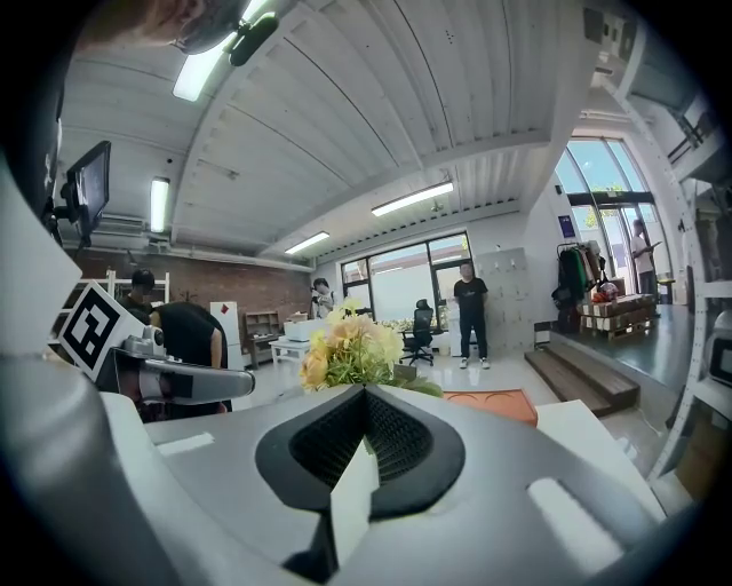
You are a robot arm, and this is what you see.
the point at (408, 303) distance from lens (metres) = 4.1
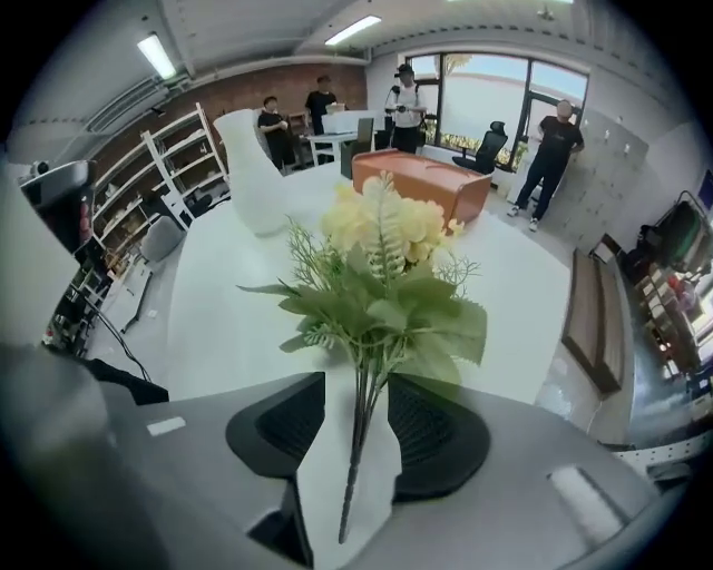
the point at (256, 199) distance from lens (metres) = 0.2
